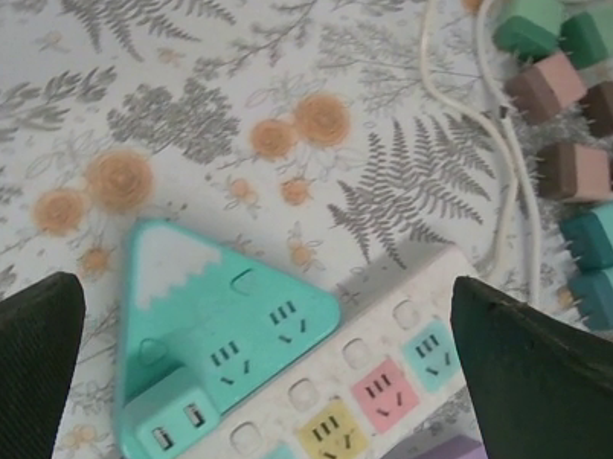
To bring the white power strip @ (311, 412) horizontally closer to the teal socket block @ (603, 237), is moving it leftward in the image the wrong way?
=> yes
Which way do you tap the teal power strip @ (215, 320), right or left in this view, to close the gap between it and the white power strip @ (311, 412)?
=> right
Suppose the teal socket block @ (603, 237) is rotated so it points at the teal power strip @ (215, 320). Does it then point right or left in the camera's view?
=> left
